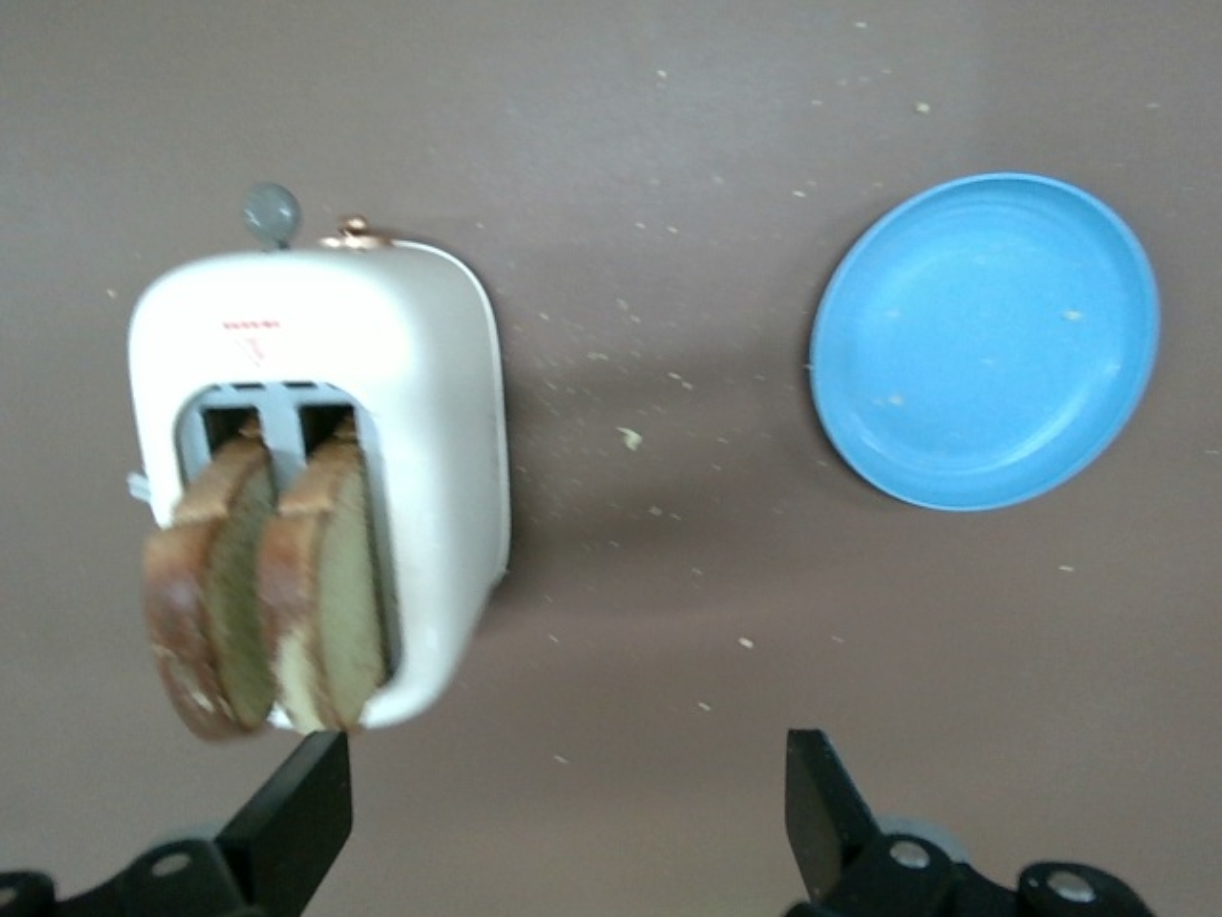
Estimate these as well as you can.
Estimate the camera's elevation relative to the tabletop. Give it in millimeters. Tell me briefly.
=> The camera is at 459 mm.
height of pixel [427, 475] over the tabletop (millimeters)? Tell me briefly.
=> Its height is 156 mm.
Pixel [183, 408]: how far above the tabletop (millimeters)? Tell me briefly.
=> It's 160 mm up.
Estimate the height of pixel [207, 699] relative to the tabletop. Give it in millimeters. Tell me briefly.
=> It's 230 mm up.
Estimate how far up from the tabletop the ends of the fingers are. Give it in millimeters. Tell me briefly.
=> The tips are 320 mm up.
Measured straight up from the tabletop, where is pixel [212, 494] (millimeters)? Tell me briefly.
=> It's 190 mm up.
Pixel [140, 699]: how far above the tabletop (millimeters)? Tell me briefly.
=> It's 0 mm up.
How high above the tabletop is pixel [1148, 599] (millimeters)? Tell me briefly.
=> Its height is 0 mm.
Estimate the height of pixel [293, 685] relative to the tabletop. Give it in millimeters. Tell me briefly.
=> Its height is 232 mm.
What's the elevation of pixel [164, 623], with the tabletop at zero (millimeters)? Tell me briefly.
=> Its height is 230 mm.
